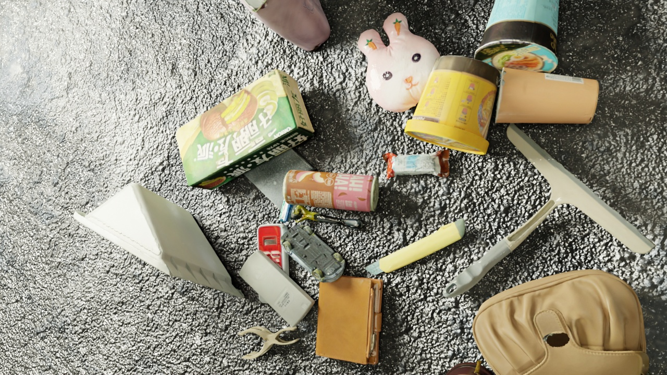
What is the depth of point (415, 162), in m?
0.728
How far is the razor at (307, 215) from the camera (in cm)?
79.4
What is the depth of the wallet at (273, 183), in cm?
83.6
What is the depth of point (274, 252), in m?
0.811
